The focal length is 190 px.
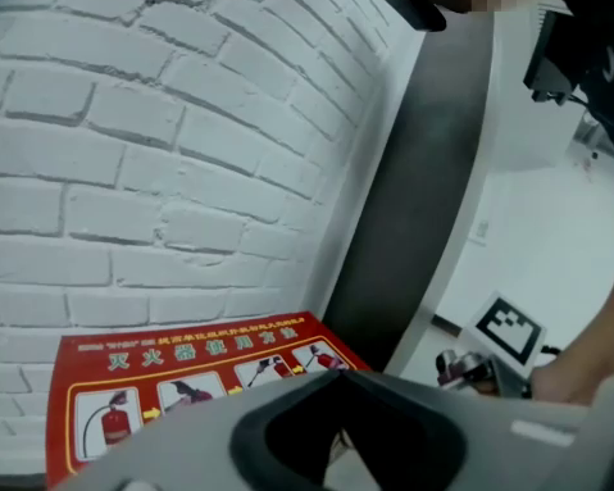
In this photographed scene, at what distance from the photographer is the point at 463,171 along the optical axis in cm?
29.5

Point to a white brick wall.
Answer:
(108,144)

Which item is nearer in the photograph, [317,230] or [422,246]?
[422,246]

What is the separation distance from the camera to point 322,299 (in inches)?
18.31

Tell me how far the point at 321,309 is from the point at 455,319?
290.8 centimetres

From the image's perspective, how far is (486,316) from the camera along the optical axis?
0.366 ft

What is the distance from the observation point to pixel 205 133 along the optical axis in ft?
0.756

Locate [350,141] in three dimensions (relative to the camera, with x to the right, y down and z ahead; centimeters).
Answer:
(8.8, -22.4, 39.1)

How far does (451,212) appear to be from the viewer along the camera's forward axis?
0.304 metres

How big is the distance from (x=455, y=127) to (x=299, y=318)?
492 mm

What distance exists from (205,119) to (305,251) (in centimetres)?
28.9

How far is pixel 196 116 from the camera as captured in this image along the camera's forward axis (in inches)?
8.45

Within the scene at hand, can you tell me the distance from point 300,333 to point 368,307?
0.186 meters

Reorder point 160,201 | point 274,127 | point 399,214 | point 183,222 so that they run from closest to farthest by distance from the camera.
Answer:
point 160,201 → point 183,222 → point 274,127 → point 399,214

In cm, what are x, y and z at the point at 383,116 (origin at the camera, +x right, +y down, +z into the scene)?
(17.0, -30.9, 40.0)

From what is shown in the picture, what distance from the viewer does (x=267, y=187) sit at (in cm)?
31.3

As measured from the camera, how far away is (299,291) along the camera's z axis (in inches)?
17.14

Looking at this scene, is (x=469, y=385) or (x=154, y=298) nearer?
(x=469, y=385)
